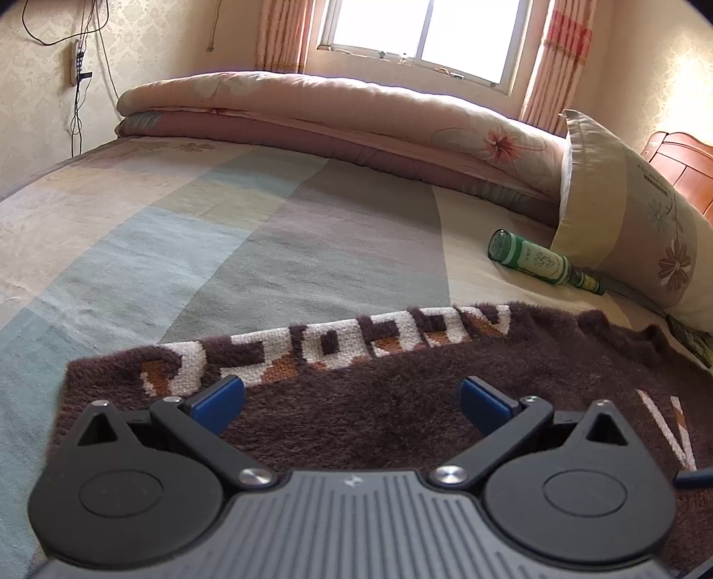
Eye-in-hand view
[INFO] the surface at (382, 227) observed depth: 44.9 cm
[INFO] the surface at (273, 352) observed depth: 22.8 cm
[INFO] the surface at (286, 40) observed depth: 168.6 cm
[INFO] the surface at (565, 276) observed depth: 43.1 cm
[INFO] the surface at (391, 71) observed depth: 186.0 cm
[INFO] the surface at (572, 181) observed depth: 47.3 cm
